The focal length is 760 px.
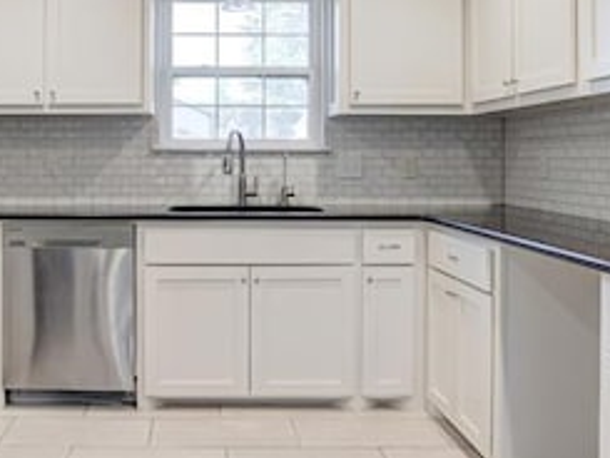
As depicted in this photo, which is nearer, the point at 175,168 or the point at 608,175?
the point at 608,175

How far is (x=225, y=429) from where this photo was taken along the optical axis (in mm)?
3417

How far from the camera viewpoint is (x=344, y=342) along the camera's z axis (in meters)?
3.66

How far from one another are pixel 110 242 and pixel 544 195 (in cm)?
214

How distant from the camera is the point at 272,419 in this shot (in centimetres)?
357

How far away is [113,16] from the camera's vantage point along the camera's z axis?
3.72m

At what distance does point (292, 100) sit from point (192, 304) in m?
1.37

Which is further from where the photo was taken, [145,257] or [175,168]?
[175,168]

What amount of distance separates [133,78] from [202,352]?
1399mm

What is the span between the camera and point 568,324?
289cm

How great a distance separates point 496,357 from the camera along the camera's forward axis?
2893mm

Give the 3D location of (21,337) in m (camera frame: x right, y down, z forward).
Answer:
(-1.34, 0.50, 3.55)

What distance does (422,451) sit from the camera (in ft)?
10.6

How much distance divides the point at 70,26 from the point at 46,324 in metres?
1.48

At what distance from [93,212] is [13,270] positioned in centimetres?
45

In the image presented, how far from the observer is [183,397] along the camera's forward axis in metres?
3.62

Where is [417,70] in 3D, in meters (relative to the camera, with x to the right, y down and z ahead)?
(0.56, -0.81, 3.84)

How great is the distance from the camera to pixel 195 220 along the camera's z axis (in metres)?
3.54

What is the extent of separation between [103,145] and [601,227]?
8.39 feet

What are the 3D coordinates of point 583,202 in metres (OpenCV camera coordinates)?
(1.23, -0.13, 3.46)
